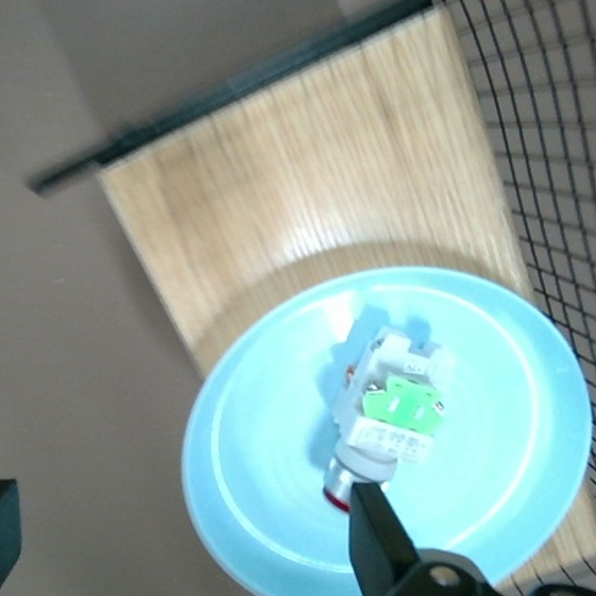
(1) Is the red button located at (384, 418) located left or right of the gripper in the camera view?
Solution: right
(2) I need the gripper to get away from the small wooden tray located at (304, 165). In the image, should it go down or up?
Solution: down
(3) What displacement of the red button located at (384, 418), in camera-frame left/right, up/down and forward/back, would make it coincide with the pale blue plate located at (511, 433)? [inches] Positive means right and up and forward.
Solution: [2.8, -0.6, 1.4]
(4) If the small wooden tray located at (304, 165) stays put, which way does the pale blue plate located at (511, 433) go to reach it, right or left?
Solution: left
(5) Does a forward translation of 7 inches carry the gripper's fingertips past the point level with the small wooden tray located at (304, 165)? Yes or no?
Solution: Yes
